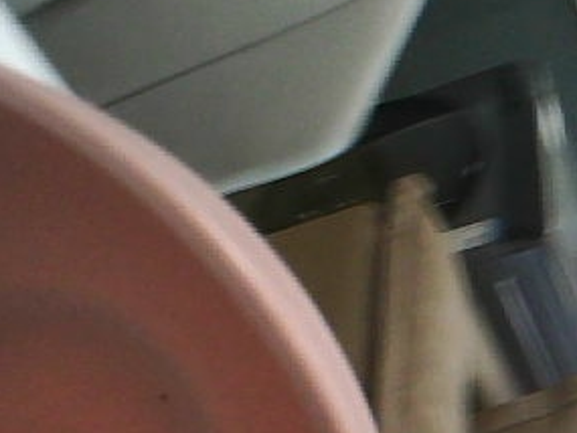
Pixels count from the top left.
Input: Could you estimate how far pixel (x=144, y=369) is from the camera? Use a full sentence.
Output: Seen from the camera, pixel (x=144, y=369) lies at a depth of 6.0 inches.
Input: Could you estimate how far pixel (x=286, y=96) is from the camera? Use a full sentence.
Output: Seen from the camera, pixel (x=286, y=96) lies at a depth of 41.3 inches.
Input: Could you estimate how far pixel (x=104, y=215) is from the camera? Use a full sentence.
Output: Seen from the camera, pixel (x=104, y=215) lies at a depth of 5.5 inches.
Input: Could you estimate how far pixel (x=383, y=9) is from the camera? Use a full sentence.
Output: Seen from the camera, pixel (x=383, y=9) lies at a depth of 41.4 inches.
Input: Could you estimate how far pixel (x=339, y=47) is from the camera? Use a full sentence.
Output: Seen from the camera, pixel (x=339, y=47) lies at a depth of 41.3 inches.
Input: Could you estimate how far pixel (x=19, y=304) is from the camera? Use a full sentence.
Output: Seen from the camera, pixel (x=19, y=304) lies at a depth of 6.2 inches.
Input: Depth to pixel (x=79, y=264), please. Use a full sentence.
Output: Pixel (x=79, y=264) sits 5.8 inches from the camera.
